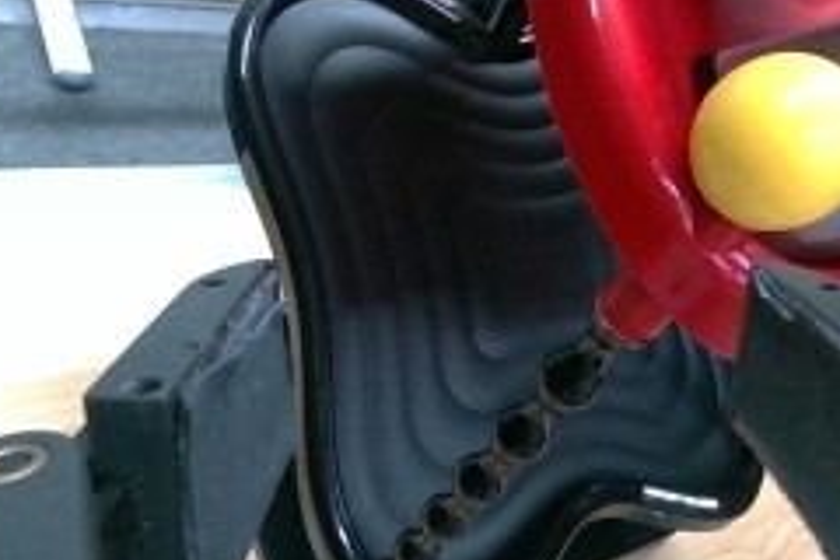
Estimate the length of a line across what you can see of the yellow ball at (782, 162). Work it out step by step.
Physical size ≈ 3.0 cm
Edge pixels: (782, 54), (782, 229)
Size in pixels = 229 − 54 = 175 px
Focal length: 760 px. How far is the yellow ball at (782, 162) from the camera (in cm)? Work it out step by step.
Depth = focal length × physical size / size in pixels = 760 × 3.0 / 175 = 13.0 cm
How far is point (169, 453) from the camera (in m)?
0.072
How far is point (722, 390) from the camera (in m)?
0.439
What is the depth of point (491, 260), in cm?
37.5
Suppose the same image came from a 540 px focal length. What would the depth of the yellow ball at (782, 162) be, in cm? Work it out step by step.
Depth = focal length × physical size / size in pixels = 540 × 3.0 / 175 = 9.3 cm
